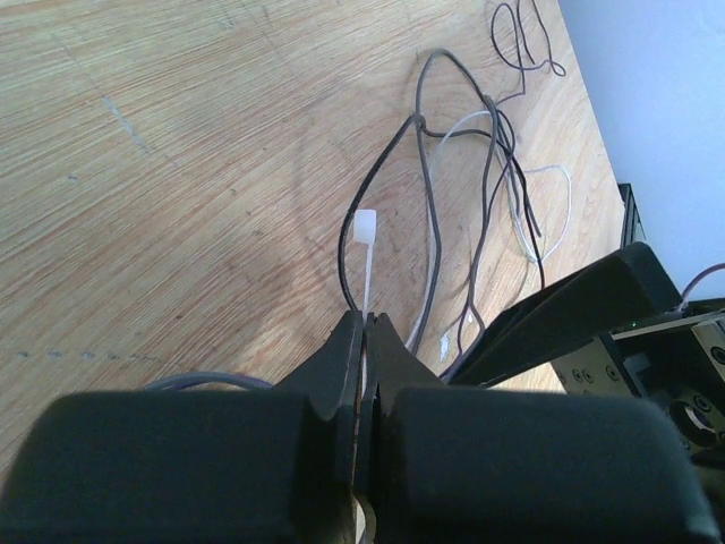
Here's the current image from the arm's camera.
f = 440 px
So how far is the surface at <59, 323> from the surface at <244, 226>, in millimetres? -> 66 mm
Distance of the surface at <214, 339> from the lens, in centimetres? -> 14.5 cm
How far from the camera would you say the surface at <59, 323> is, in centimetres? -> 11.3 cm
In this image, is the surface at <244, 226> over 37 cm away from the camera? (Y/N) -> N
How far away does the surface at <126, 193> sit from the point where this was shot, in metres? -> 0.130 m
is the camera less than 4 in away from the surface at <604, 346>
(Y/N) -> N
